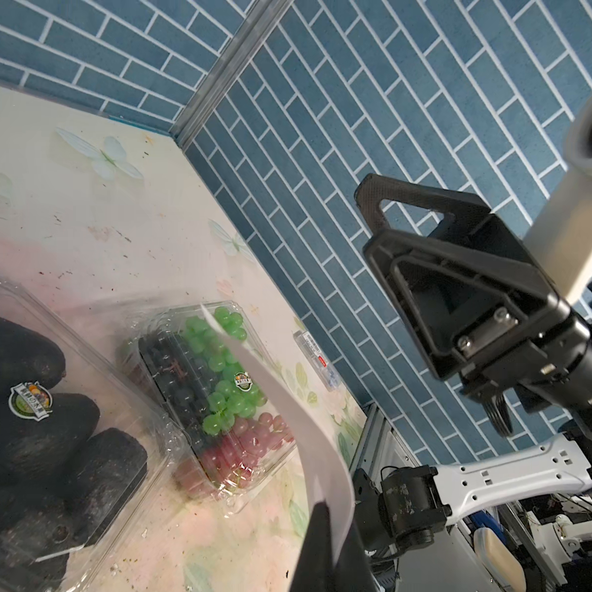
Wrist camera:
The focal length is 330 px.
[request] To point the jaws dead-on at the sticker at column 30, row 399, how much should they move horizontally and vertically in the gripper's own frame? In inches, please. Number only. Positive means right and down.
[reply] -7.4, 1.9
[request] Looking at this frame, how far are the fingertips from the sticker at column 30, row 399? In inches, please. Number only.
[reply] 8.7
